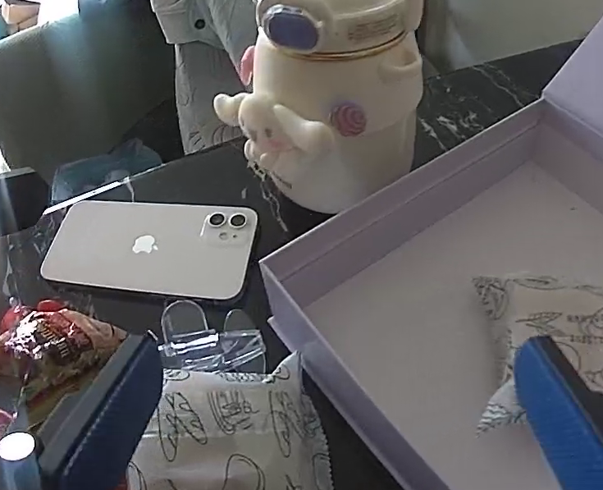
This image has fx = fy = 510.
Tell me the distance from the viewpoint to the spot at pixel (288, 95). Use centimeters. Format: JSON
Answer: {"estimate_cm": 25.2}
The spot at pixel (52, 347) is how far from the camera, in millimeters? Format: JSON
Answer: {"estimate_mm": 221}
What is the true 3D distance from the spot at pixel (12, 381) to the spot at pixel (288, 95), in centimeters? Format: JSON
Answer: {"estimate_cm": 20.6}
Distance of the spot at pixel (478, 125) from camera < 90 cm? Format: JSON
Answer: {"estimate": true}
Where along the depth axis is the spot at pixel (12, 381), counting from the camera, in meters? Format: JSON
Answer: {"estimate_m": 0.221}
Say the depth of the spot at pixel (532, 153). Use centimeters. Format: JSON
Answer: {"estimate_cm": 33.8}
